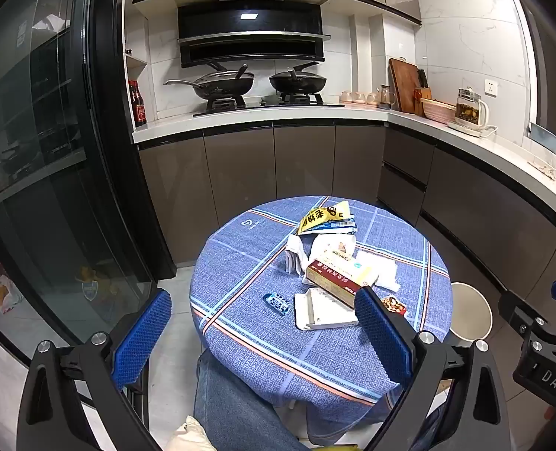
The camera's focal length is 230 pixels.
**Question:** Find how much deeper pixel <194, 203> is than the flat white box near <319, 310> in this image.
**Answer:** 71.2 centimeters

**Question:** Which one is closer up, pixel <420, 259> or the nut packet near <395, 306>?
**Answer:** the nut packet near <395, 306>

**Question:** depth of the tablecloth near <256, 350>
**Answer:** 29.6 centimeters

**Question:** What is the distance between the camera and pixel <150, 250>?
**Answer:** 105.0 centimeters

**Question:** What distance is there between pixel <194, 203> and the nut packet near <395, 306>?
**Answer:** 97.3 centimeters

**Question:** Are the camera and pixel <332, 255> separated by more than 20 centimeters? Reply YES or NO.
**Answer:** YES

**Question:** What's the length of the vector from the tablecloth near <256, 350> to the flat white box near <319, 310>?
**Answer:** 11.6 centimeters

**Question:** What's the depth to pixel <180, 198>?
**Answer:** 101.2 centimeters

